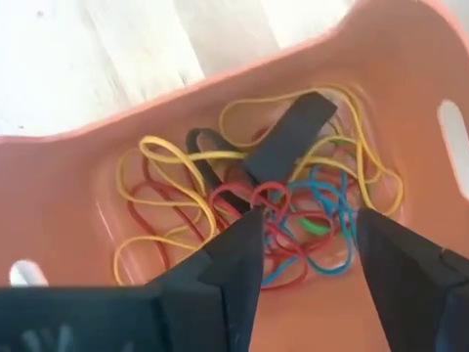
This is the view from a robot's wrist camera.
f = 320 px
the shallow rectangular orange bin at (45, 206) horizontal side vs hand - left
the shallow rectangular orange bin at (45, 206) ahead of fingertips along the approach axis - 4.0 cm
